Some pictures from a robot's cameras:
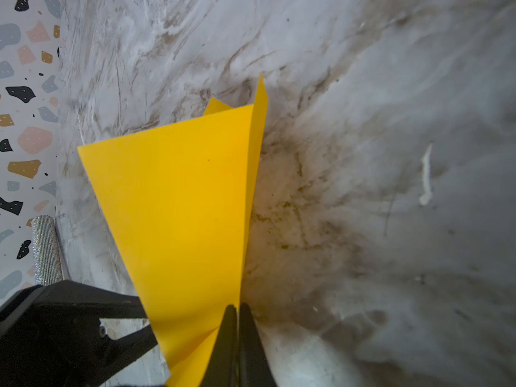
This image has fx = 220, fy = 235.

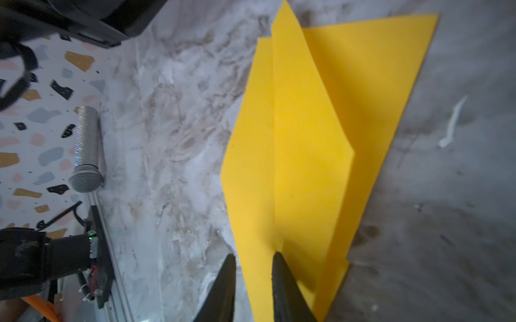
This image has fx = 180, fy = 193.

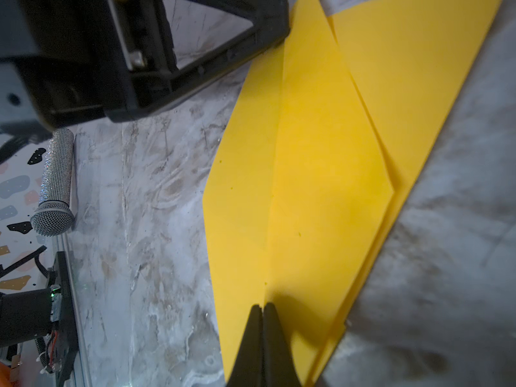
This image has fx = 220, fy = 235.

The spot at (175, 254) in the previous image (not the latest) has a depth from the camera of 7.1 in.
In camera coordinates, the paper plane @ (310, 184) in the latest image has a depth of 3.5 in.
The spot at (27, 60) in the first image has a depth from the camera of 16.5 in.
